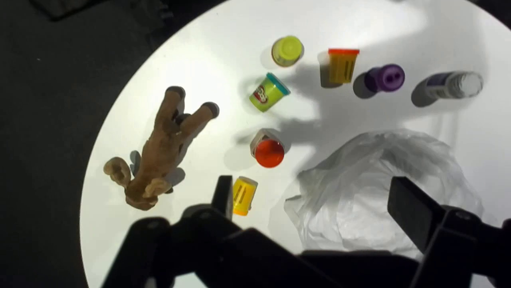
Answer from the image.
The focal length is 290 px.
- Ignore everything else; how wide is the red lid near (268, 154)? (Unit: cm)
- Probably around 4.3 cm.
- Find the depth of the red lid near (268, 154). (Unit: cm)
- The red lid near (268, 154) sits about 43.7 cm away.
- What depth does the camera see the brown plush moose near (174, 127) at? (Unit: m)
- 0.452 m, roughly.
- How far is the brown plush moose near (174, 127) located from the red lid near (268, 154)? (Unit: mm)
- My estimate is 152 mm.
